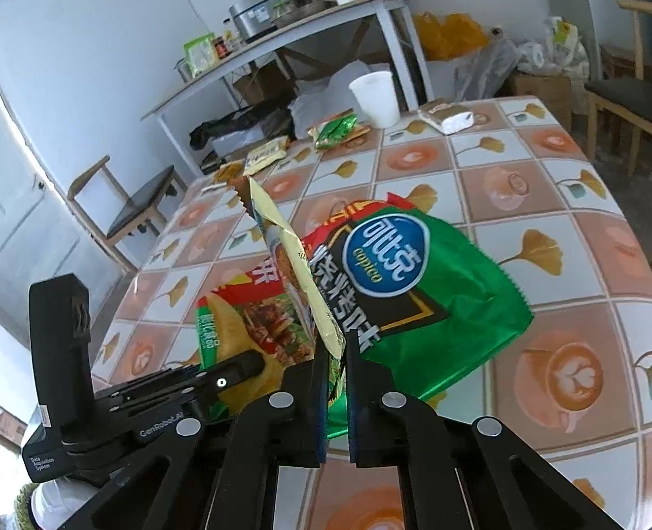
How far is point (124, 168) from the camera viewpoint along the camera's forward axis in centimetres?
148.5

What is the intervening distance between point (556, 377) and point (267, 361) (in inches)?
7.50

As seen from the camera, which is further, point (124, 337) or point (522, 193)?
point (124, 337)

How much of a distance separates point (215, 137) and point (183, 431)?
4.899 ft

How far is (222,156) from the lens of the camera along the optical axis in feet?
4.487

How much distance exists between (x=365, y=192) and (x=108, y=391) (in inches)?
12.45

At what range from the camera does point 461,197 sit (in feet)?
0.888

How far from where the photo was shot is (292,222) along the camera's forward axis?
1.155 feet

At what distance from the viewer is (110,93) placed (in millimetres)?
1319

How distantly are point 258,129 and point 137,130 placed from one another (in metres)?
1.001

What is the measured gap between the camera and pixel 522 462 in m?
0.047

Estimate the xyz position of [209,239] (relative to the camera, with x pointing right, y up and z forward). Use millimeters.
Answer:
(-167, 37, 414)

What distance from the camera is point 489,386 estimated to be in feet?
0.483

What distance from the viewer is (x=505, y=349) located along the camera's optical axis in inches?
6.20

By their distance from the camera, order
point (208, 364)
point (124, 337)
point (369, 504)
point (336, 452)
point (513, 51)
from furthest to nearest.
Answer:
point (513, 51)
point (124, 337)
point (208, 364)
point (336, 452)
point (369, 504)

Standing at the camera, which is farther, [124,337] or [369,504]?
[124,337]

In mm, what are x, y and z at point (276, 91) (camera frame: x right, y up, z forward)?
(-336, 1132, 1734)

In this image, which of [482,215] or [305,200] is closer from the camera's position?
[482,215]

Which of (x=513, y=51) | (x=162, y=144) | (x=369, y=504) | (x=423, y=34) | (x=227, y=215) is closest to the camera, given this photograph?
(x=369, y=504)

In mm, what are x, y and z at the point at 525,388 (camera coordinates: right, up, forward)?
(113, -71, 135)

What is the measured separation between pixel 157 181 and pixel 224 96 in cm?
75.3

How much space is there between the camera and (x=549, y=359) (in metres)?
0.138

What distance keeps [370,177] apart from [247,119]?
1.070m
